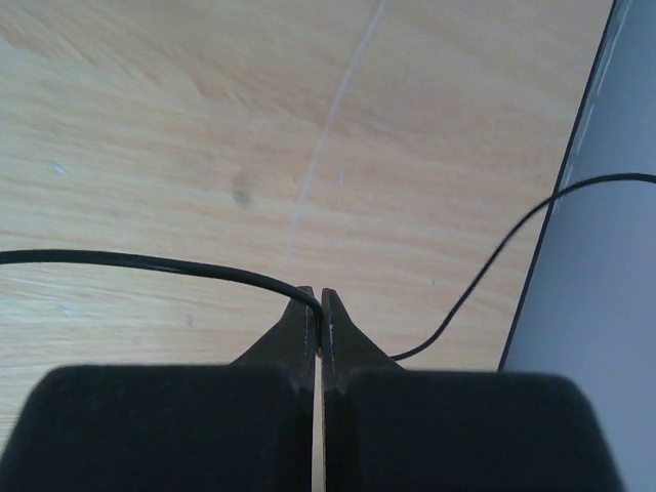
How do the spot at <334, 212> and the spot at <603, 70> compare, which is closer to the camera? spot at <334, 212>
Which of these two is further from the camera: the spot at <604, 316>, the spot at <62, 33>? spot at <604, 316>
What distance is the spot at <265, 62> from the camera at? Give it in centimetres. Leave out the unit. 24.7
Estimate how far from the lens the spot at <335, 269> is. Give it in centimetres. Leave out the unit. 31.0
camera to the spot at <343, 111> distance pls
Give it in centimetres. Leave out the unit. 27.8
